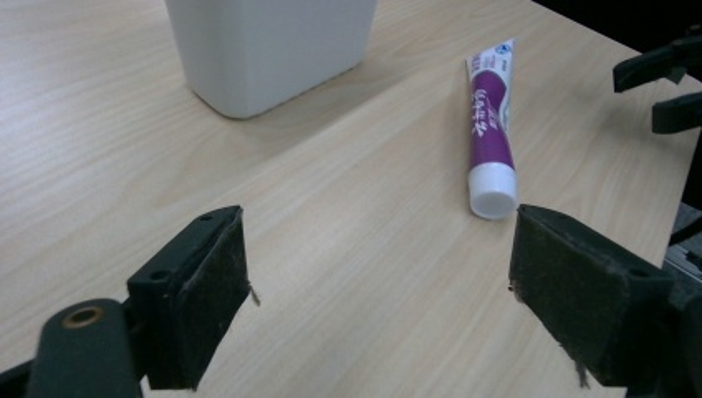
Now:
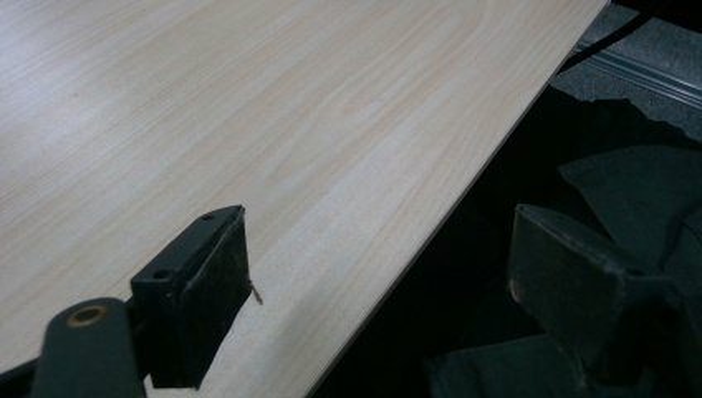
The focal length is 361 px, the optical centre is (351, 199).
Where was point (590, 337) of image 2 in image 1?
on the gripper
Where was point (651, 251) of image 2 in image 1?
out of view
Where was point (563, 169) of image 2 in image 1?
out of view
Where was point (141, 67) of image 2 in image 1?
hidden
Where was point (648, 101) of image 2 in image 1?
hidden
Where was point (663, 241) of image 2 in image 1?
out of view
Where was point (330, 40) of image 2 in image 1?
[389, 326]
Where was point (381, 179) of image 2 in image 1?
out of view
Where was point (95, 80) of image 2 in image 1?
hidden
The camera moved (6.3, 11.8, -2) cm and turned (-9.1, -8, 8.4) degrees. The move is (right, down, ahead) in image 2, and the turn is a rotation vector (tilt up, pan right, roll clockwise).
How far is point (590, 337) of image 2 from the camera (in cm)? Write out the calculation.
Same point in image 1: it moves with the camera, so can't triangulate
Depth by eye: about 6.9 cm
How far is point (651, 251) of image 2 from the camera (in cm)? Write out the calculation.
Same point in image 1: out of view, so can't triangulate
Depth by eye: about 23.3 cm
